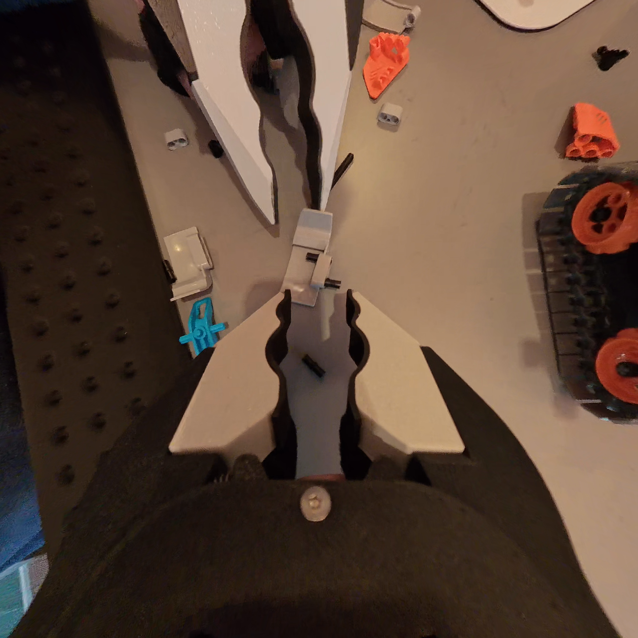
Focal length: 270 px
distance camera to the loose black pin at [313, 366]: 0.160 meters
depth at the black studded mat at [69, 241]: 0.168 meters
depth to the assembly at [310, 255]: 0.169 meters
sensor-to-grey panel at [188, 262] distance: 0.180 meters
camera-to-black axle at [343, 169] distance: 0.180 meters
